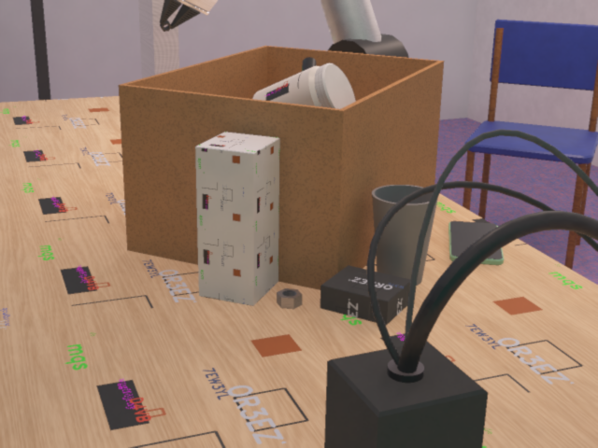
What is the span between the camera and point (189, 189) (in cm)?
105.9

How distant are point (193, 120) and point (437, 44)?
14.610 feet

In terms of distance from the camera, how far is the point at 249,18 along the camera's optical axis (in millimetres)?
4734

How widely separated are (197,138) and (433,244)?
0.362 metres

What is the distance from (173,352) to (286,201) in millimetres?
236

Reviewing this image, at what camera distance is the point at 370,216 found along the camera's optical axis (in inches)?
42.60

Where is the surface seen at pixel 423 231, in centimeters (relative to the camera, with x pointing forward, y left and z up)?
(52.6, -7.7, -0.4)

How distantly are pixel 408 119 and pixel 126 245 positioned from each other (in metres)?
0.418

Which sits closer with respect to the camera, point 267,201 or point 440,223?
point 267,201

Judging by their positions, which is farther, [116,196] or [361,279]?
[116,196]

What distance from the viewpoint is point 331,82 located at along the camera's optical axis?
1.045 metres

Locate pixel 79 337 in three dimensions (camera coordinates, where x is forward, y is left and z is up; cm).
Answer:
(89.8, 23.0, -11.9)

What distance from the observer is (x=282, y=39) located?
15.912 ft

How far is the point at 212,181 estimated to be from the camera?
944 mm

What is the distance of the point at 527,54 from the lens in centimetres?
323.7

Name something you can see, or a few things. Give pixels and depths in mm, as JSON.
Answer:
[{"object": "box", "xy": [355, 296], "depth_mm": 945}, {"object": "cup", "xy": [401, 231], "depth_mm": 1000}]

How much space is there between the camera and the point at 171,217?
1.084 metres
